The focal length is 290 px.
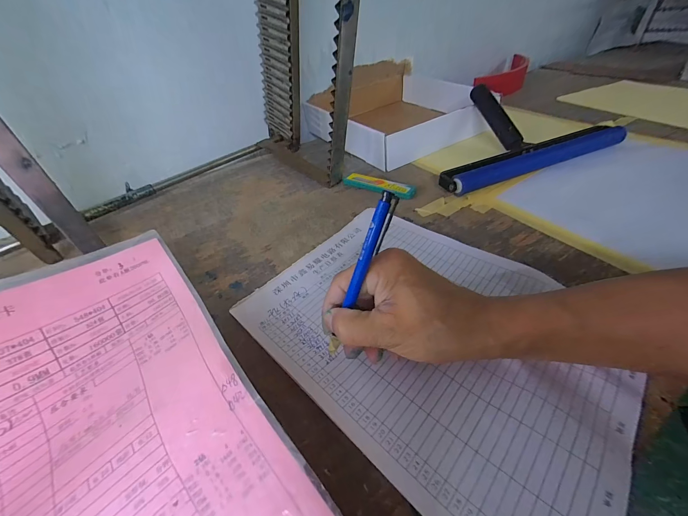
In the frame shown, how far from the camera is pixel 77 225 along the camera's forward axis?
225mm

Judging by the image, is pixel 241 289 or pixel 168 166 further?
pixel 168 166

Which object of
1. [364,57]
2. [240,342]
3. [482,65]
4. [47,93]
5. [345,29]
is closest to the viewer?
[240,342]

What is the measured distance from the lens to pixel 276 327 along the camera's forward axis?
260 mm

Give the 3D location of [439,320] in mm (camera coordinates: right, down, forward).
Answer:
(60, 39, 182)

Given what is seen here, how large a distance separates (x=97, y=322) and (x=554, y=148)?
590mm

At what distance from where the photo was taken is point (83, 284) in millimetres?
199

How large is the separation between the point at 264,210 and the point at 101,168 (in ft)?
0.956

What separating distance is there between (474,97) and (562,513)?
21.56 inches

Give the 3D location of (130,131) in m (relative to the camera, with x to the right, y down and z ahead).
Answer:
(-0.348, -0.207, 0.474)

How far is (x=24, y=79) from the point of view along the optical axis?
0.379 m

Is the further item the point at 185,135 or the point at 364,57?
the point at 364,57

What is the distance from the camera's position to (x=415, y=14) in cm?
64.8

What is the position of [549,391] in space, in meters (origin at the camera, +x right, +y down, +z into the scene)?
(0.138, 0.089, 0.195)

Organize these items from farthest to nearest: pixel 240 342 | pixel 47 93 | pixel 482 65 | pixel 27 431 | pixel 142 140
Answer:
pixel 482 65, pixel 142 140, pixel 47 93, pixel 240 342, pixel 27 431

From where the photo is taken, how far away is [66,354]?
0.181m

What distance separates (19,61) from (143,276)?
40.5 cm

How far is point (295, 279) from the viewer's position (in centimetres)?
30.6

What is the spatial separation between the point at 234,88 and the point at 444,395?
578 millimetres

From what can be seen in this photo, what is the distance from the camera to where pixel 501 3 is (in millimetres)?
762

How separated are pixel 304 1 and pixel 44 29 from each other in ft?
1.199

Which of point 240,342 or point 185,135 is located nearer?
point 240,342

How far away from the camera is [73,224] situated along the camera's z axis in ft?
0.731
